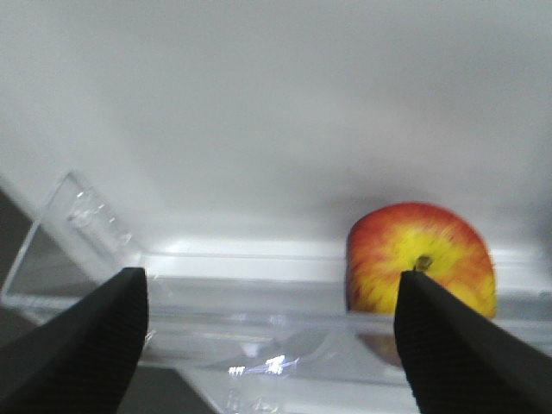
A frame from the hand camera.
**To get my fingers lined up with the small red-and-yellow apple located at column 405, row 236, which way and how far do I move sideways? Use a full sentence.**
Compared with the fingertips, the small red-and-yellow apple located at column 405, row 236 sits off to the side by 5.8 centimetres to the right.

